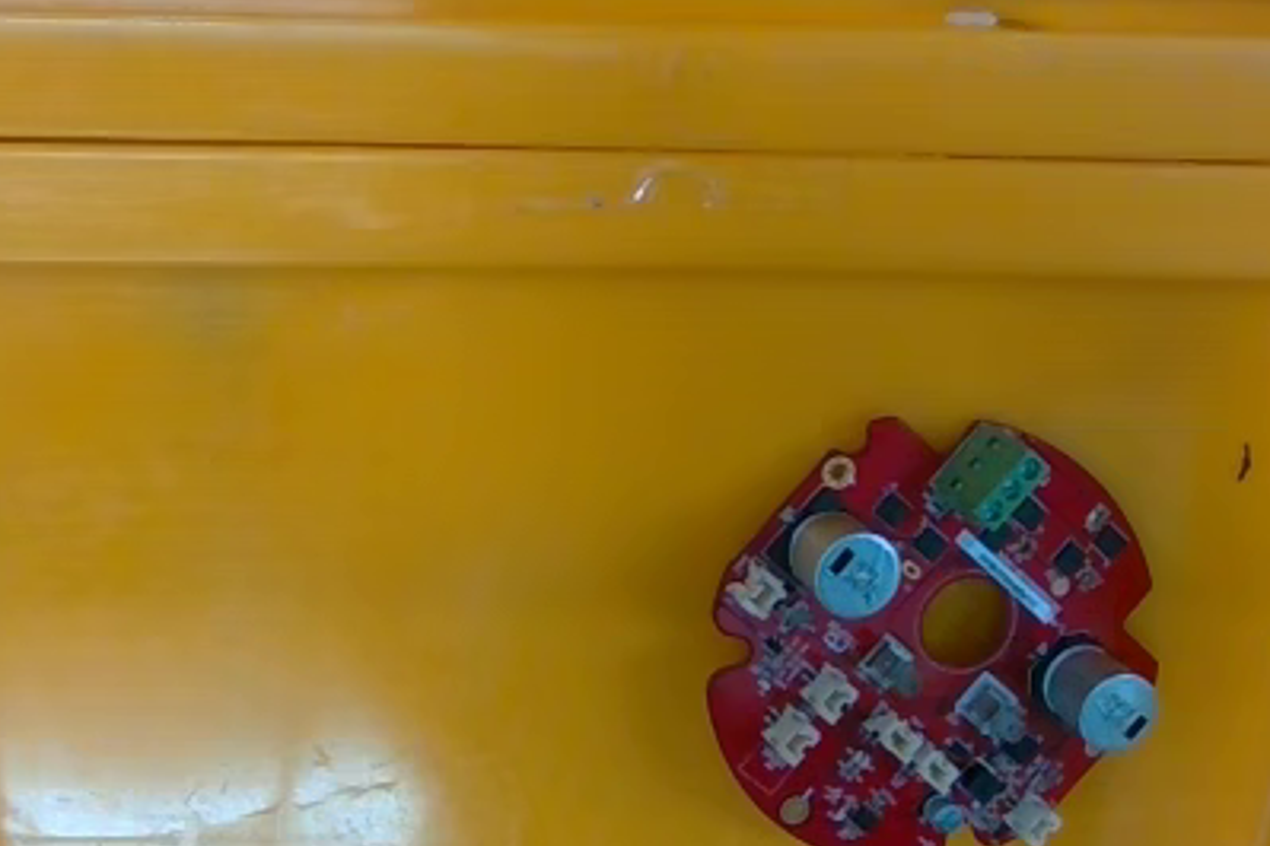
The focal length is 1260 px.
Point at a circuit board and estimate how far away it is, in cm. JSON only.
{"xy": [838, 704], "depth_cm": 24.1}
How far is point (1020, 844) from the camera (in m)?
0.272
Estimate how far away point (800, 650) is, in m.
0.238
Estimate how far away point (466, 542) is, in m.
0.241
